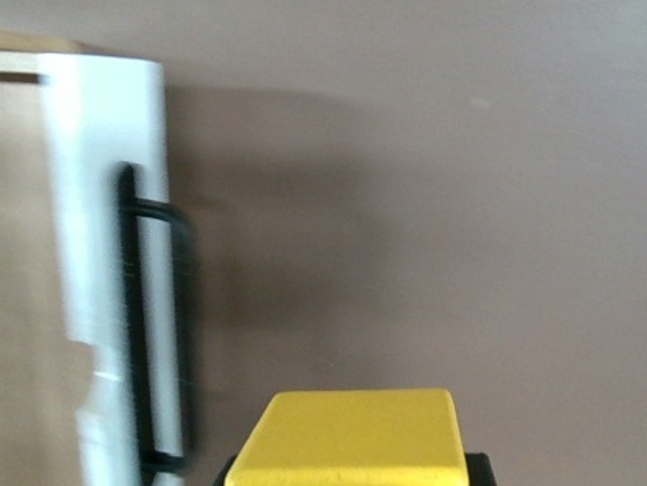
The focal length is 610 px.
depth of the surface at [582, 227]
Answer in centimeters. 41.9
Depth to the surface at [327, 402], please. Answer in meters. 0.154
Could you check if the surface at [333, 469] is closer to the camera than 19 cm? yes
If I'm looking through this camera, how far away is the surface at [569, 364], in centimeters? 44.4
